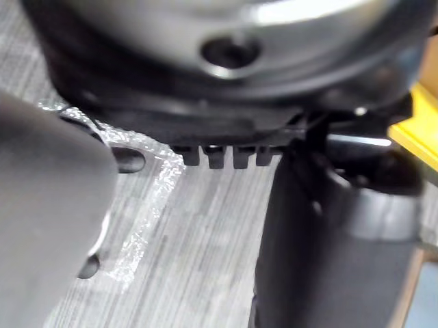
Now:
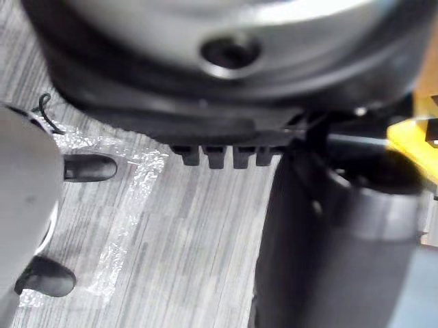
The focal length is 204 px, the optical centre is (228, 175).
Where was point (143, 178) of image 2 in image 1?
[168, 173]
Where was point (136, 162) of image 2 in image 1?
[163, 157]
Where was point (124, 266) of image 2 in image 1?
[145, 256]
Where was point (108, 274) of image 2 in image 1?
[129, 262]
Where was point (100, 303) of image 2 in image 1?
[120, 288]
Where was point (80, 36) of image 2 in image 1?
on the gripper
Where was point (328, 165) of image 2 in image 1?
on the gripper
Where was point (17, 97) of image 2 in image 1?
hidden
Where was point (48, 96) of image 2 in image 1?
hidden
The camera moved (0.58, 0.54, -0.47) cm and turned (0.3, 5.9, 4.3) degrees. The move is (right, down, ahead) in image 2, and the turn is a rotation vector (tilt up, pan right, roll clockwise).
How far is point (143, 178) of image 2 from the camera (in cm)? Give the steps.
In image 1: (168, 173)
Lens distortion: small
Corrected for the turn = (168, 173) rotated by (-0.3, -5.9, -4.3) degrees = (144, 179)
Shift in x = 144 − 143 = 1 px, too small to triangulate
Depth ≈ 62.2 cm
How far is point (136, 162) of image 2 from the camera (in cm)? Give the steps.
In image 1: (163, 157)
Lens distortion: small
Corrected for the turn = (163, 157) rotated by (-0.3, -5.9, -4.3) degrees = (138, 163)
Shift in x = 138 − 136 = 2 px, too small to triangulate
Depth ≈ 60.6 cm
